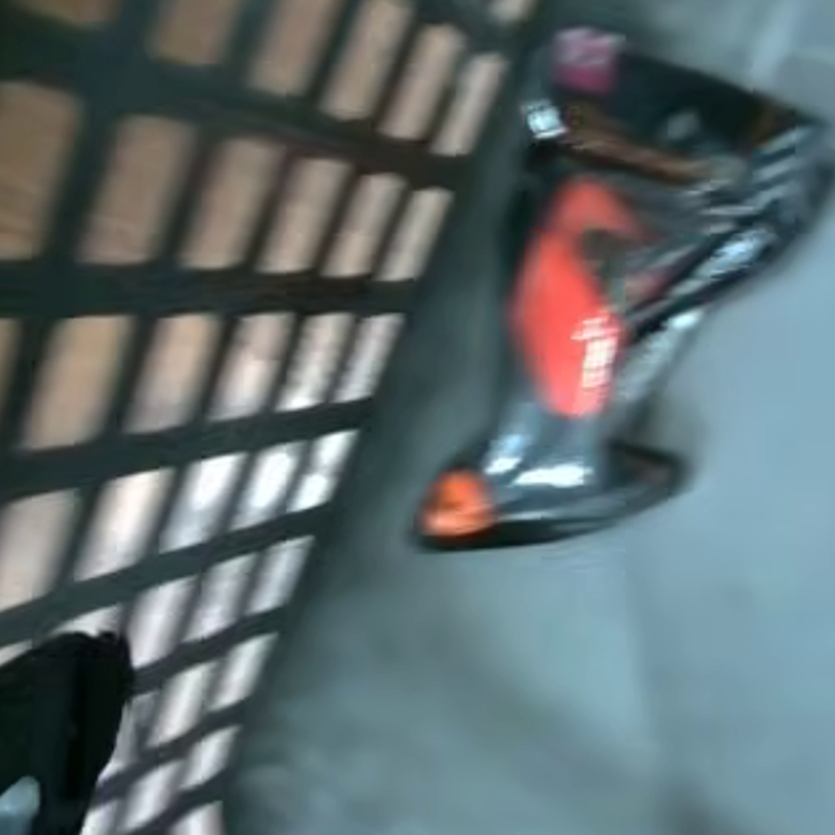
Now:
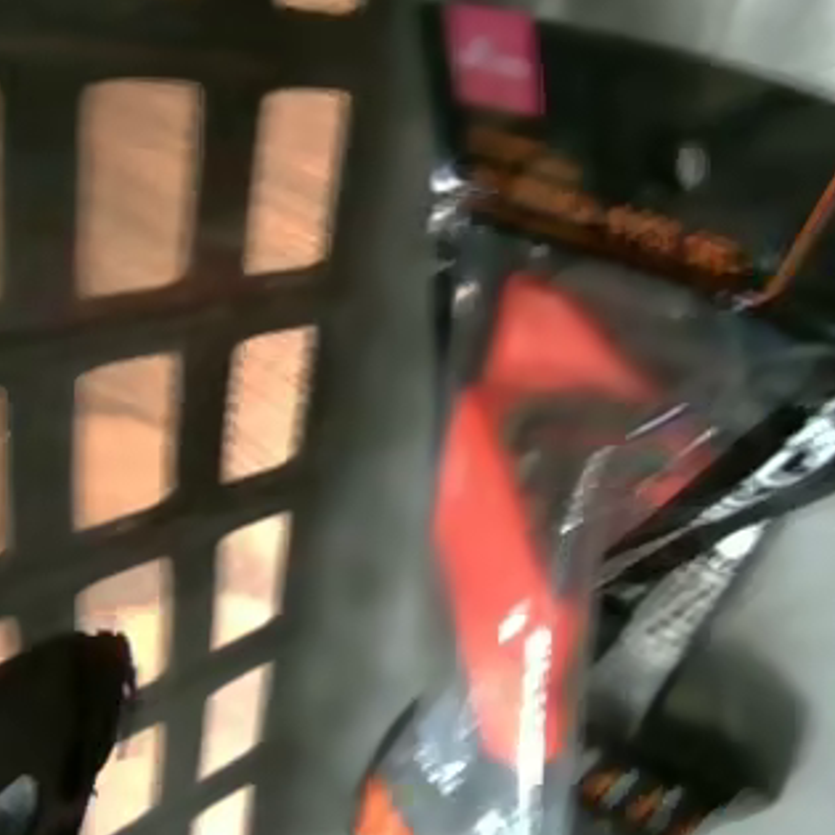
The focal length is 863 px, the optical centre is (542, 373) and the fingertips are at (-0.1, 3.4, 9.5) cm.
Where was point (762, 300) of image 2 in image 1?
[712, 195]
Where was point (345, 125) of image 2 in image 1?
[500, 86]
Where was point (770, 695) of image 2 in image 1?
[689, 422]
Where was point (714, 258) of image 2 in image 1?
[683, 170]
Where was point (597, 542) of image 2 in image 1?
[633, 300]
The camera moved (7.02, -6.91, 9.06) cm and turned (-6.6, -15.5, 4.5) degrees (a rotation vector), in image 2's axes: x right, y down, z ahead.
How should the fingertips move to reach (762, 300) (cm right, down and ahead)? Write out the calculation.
Match in image 1: (712, 195)
Lens distortion: small
Corrected for the turn = (712, 195) rotated by (6.6, 15.5, -4.5) degrees = (964, 40)
Parallax in y = 40 - 300 = -260 px
Pixels from centre = 40 - 373 = -333 px
Depth = (focal length * move down - pixels from centre * move ahead) / parallax = (863 * (-6.91) - (-333) * 9.06) / (-260) = (-5963.33 - (-3016.98)) / (-260) = -2946.35 / (-260) = 11.3 cm
Right of the camera = (x - centre x) * depth / focal length = (762 - 542) * 11.3 / 863 = 2.9 cm
Down from the camera = (y - centre y) * depth / focal length = (300 - 373) * 11.3 / 863 = -1.0 cm
From the fingertips = (right, down, depth) - fingertips = (2.9, -1.0, 11.3) - (-0.1, 3.4, 9.5) = (3.0, -4.4, 1.8) cm
Is that point where the fingertips would close? no
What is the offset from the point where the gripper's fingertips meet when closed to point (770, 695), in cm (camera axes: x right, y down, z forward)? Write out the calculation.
Match in image 1: (689, 422)
Lens distortion: small
Corrected for the turn = (689, 422) rotated by (6.6, 15.5, -4.5) degrees = (947, 299)
Parallax in y = 299 - 695 = -396 px
Pixels from centre = 299 - 373 = -74 px
Depth = (focal length * move down - pixels from centre * move ahead) / parallax = (863 * (-6.91) - (-74) * 9.06) / (-396) = (-5963.33 - (-670.44)) / (-396) = -5292.89 / (-396) = 13.4 cm
Right of the camera = (x - centre x) * depth / focal length = (770 - 542) * 13.4 / 863 = 3.5 cm
Down from the camera = (y - centre y) * depth / focal length = (695 - 373) * 13.4 / 863 = 5.0 cm
From the fingertips = (right, down, depth) - fingertips = (3.5, 5.0, 13.4) - (-0.1, 3.4, 9.5) = (3.6, 1.6, 3.9) cm
Is that point where the fingertips would close? no
